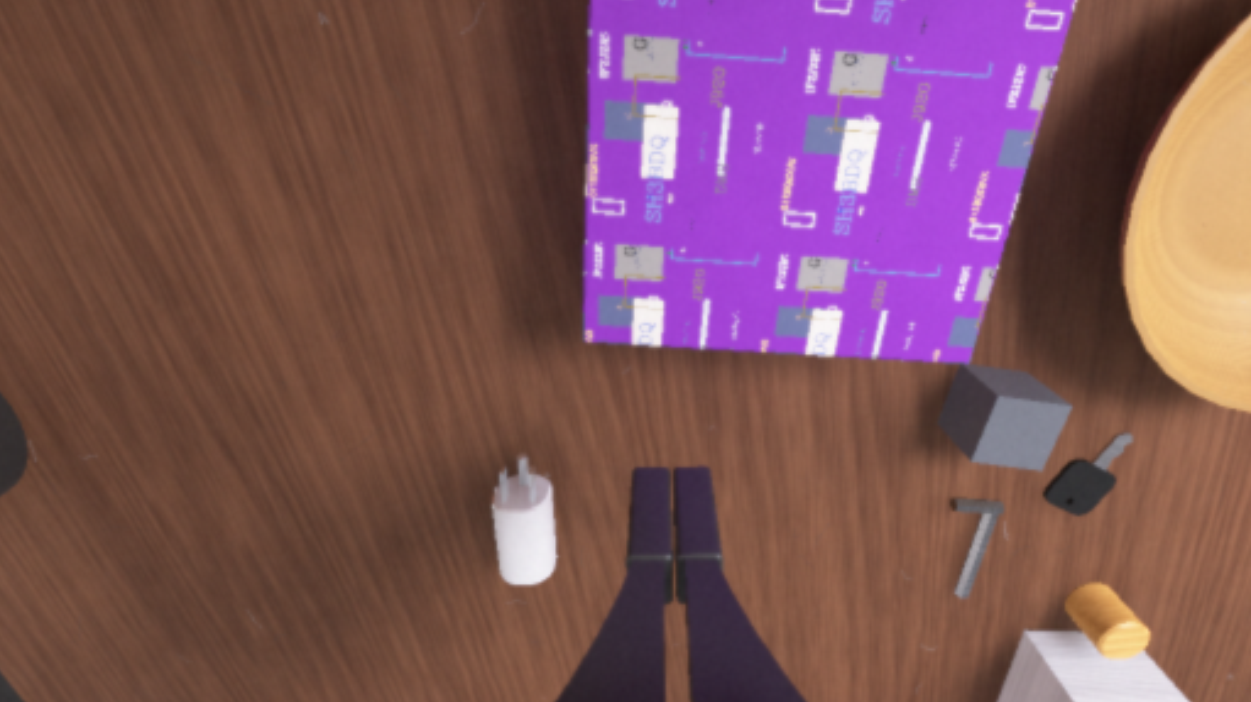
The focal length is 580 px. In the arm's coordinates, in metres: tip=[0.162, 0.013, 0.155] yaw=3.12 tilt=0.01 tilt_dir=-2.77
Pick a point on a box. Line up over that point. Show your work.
Box: pixel (814, 99)
Spot straight below the gripper: (664, 341)
Offset right in the picture ≈ 0.042 m
Offset up in the picture ≈ 0.099 m
Picture right, in the arm's axes = (cos(yaw), sin(yaw)) = (cos(3.12), sin(3.12)) = (-1.000, 0.022)
Picture up, in the arm's axes = (-sin(yaw), cos(yaw)) = (-0.022, -1.000)
Move = offset right × picture right + offset up × picture up = 0.042 × (-1.000, 0.022) + 0.099 × (-0.022, -1.000) = (-0.044, -0.098) m
Goal = tip + move = (0.162, 0.013) + (-0.044, -0.098) = (0.118, -0.085) m
Length of the move = √((-0.044)² + (-0.098)²) = 0.107 m
Already lined up (within 0.02 m)? 0.107 ≥ 0.02, so no
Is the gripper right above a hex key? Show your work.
Hex key: pixel (980, 539)
Spot straight below the gripper: (664, 341)
Offset right in the picture ≈ 0.155 m
Offset up in the picture ≈ -0.109 m
Picture right, in the arm's axes = (cos(yaw), sin(yaw)) = (cos(3.12), sin(3.12)) = (-1.000, 0.022)
Picture up, in the arm's axes = (-sin(yaw), cos(yaw)) = (-0.022, -1.000)
Move = offset right × picture right + offset up × picture up = 0.155 × (-1.000, 0.022) + (-0.109) × (-0.022, -1.000) = (-0.153, 0.112) m
Goal = tip + move = (0.162, 0.013) + (-0.153, 0.112) = (0.009, 0.125) m
Length of the move = √((-0.153)² + 0.112²) = 0.190 m
Lined up (within 0.02 m)? 0.190 ≥ 0.02, so no
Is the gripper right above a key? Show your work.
Key: pixel (1085, 480)
Spot straight below the gripper: (664, 341)
Offset right in the picture ≈ 0.202 m
Offset up in the picture ≈ -0.077 m
Picture right, in the arm's axes = (cos(yaw), sin(yaw)) = (cos(3.12), sin(3.12)) = (-1.000, 0.022)
Picture up, in the arm's axes = (-sin(yaw), cos(yaw)) = (-0.022, -1.000)
Move = offset right × picture right + offset up × picture up = 0.202 × (-1.000, 0.022) + (-0.077) × (-0.022, -1.000) = (-0.200, 0.081) m
Goal = tip + move = (0.162, 0.013) + (-0.200, 0.081) = (-0.038, 0.094) m
Length of the move = √((-0.200)² + 0.081²) = 0.216 m
Lined up (within 0.02 m)? 0.216 ≥ 0.02, so no
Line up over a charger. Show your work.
Charger: pixel (525, 524)
Spot straight below the gripper: (664, 341)
Offset right in the picture ≈ -0.063 m
Offset up in the picture ≈ -0.073 m
Picture right, in the arm's axes = (cos(yaw), sin(yaw)) = (cos(3.12), sin(3.12)) = (-1.000, 0.022)
Picture up, in the arm's axes = (-sin(yaw), cos(yaw)) = (-0.022, -1.000)
Move = offset right × picture right + offset up × picture up = -0.063 × (-1.000, 0.022) + (-0.073) × (-0.022, -1.000) = (0.065, 0.072) m
Goal = tip + move = (0.162, 0.013) + (0.065, 0.072) = (0.227, 0.085) m
Length of the move = √(0.065² + 0.072²) = 0.097 m
Already lined up (within 0.02 m)? 0.097 ≥ 0.02, so no
